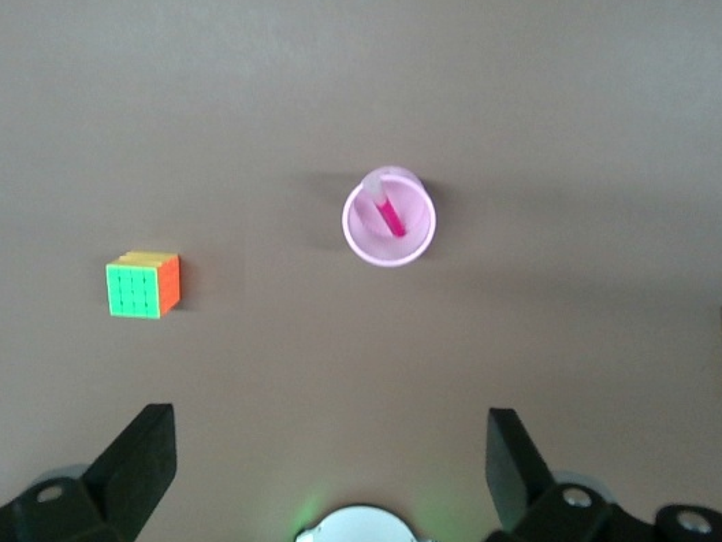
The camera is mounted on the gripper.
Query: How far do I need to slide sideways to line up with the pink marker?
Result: right by 16 mm
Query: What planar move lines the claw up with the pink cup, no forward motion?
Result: right by 17 mm, up by 25 mm
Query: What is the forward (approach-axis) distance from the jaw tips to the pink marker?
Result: approximately 341 mm
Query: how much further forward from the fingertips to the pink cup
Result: approximately 417 mm
